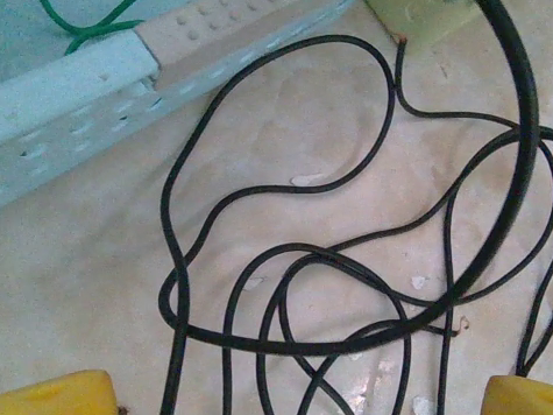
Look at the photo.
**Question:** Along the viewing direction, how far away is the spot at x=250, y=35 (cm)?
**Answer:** 12.4 cm.

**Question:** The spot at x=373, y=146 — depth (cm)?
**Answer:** 22.3 cm.

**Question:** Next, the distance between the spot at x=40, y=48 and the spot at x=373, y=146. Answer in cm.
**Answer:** 14.7 cm.

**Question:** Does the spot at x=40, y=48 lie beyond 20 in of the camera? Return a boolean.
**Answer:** False

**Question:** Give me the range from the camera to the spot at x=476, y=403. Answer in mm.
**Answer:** 205 mm.

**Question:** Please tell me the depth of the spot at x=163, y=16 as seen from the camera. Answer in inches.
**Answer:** 4.2 in.

